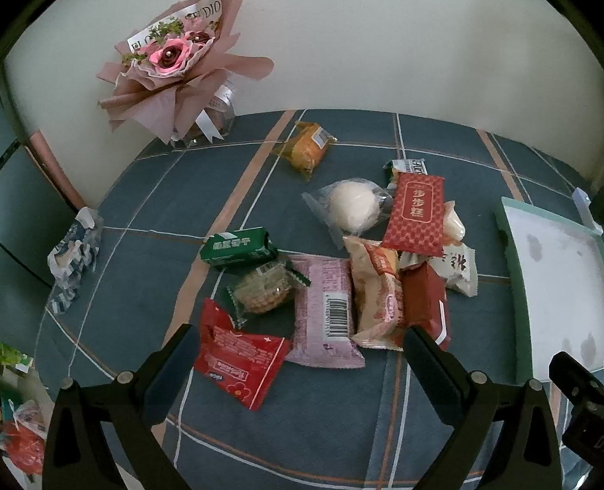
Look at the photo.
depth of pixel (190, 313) Approximately 22.9 cm
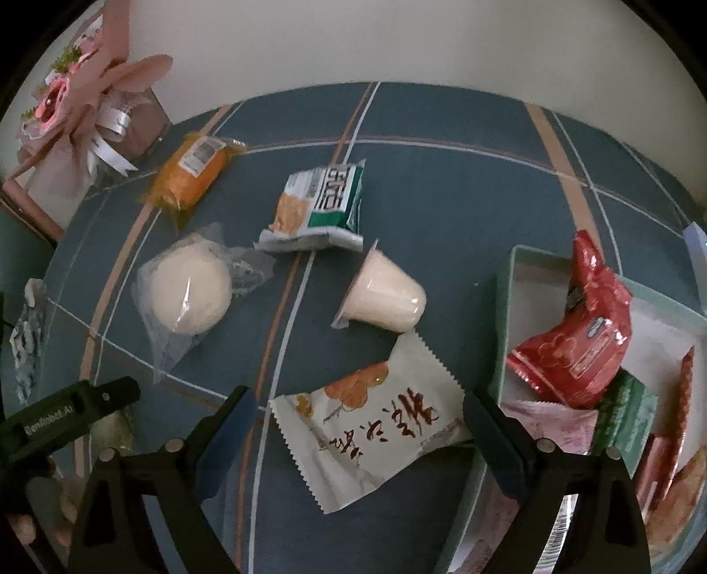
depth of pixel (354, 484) Approximately 11.0 cm
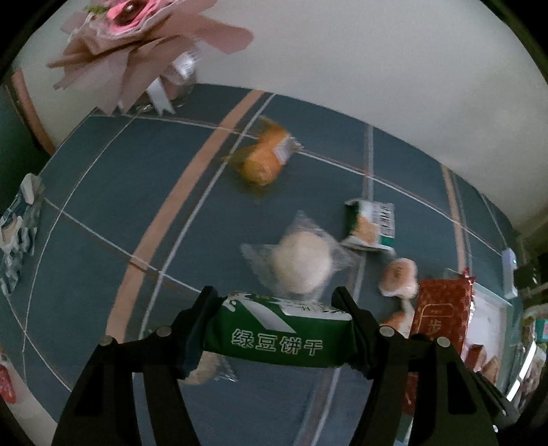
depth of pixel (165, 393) Approximately 4.4 cm
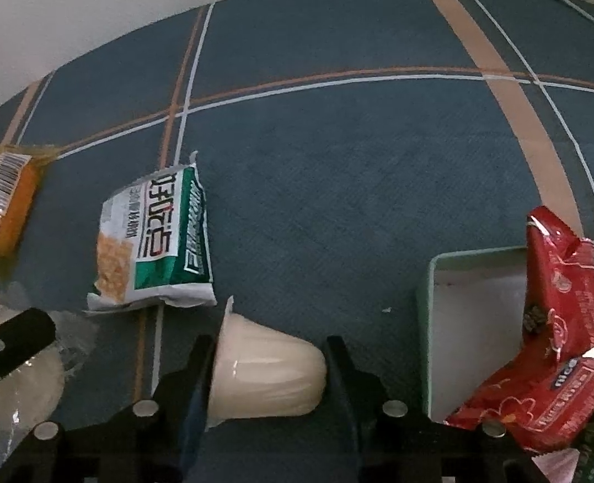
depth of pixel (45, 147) Approximately 20.3 cm
